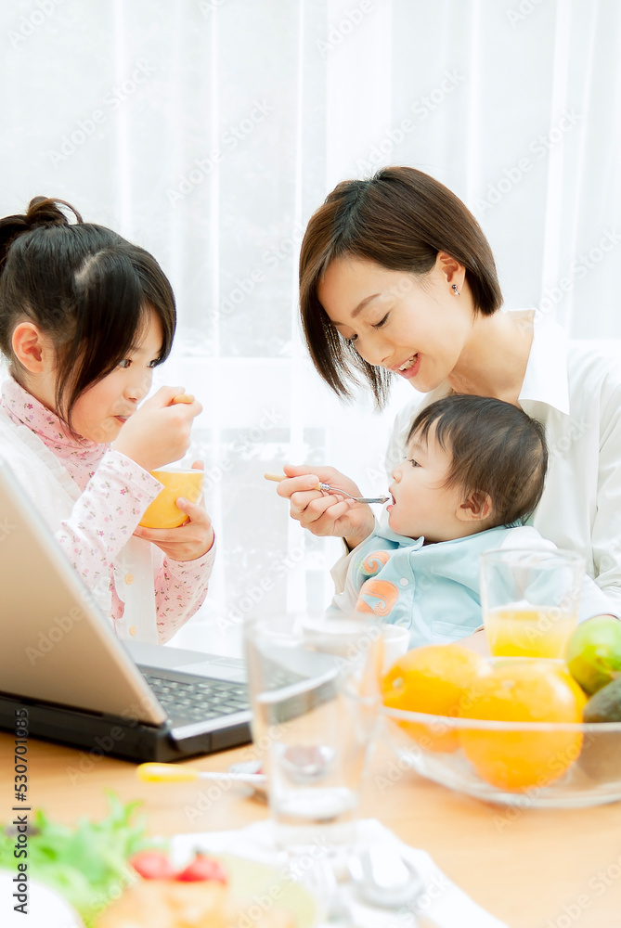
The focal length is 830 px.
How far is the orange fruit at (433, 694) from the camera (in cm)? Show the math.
Edges: (437, 645), (437, 751)
Physical size across the view ≈ 7.7 cm
Size in the image = 751 - 645 = 106 px
Distance = focal length · physical size / size in the image = 830 · 7.7 / 106 = 60.3 cm
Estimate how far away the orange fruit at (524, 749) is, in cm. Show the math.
Edges: (522, 661), (522, 791)
Physical size across the view ≈ 8.8 cm
Size in the image = 791 - 661 = 130 px
Distance = focal length · physical size / size in the image = 830 · 8.8 / 130 = 56.2 cm
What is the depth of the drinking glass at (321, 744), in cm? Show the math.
Edges: (309, 617), (309, 845)
Physical size across the view ≈ 12.8 cm
Size in the image = 845 - 617 = 228 px
Distance = focal length · physical size / size in the image = 830 · 12.8 / 228 = 46.6 cm
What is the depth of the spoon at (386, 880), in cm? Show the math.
Edges: (350, 877), (420, 877)
Physical size across the view ≈ 3.7 cm
Size in the image = 420 - 350 = 70 px
Distance = focal length · physical size / size in the image = 830 · 3.7 / 70 = 43.9 cm
